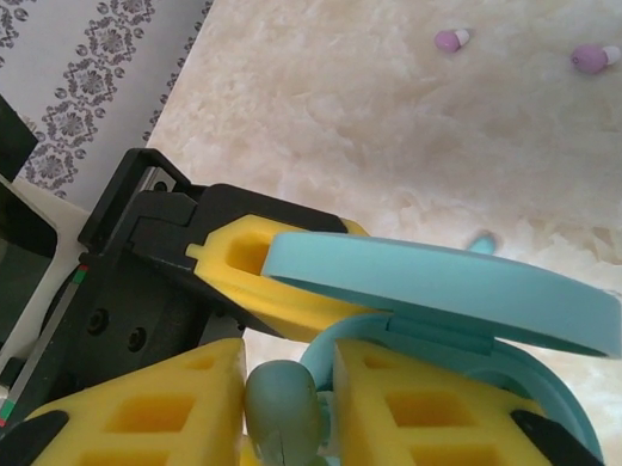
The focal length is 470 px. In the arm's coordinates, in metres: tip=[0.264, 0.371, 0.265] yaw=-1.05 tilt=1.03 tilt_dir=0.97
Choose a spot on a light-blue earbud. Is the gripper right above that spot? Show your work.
Light-blue earbud: pixel (285, 404)
Where the gripper would land: (291, 361)
Error right in the picture ~ 0.002 m
Error up in the picture ~ -0.007 m
Picture right, in the arm's axes = (cos(yaw), sin(yaw)) = (cos(-1.05), sin(-1.05)) = (0.498, -0.867)
Picture up, in the arm's axes = (-sin(yaw), cos(yaw)) = (0.867, 0.498)
Move = error right * picture right + error up * picture up = 0.002 * (0.498, -0.867) + (-0.007) * (0.867, 0.498) = (-0.005, -0.005) m
Target = tip + move = (0.264, 0.371) + (-0.005, -0.005) = (0.259, 0.366) m
Distance to move = sqrt((-0.005)**2 + (-0.005)**2) = 0.007 m
Lined up (within 0.02 m)? 0.007 < 0.02, so yes
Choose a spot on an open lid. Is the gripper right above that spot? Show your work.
Open lid: pixel (443, 287)
Where the gripper would land: (291, 361)
Error right in the picture ~ 0.038 m
Error up in the picture ~ 0.007 m
Picture right, in the arm's axes = (cos(yaw), sin(yaw)) = (cos(-1.05), sin(-1.05)) = (0.498, -0.867)
Picture up, in the arm's axes = (-sin(yaw), cos(yaw)) = (0.867, 0.498)
Move = error right * picture right + error up * picture up = 0.038 * (0.498, -0.867) + 0.007 * (0.867, 0.498) = (0.025, -0.029) m
Target = tip + move = (0.264, 0.371) + (0.025, -0.029) = (0.289, 0.342) m
Distance to move = sqrt(0.025**2 + (-0.029)**2) = 0.038 m
Lined up (within 0.02 m)? 0.038 >= 0.02, so no
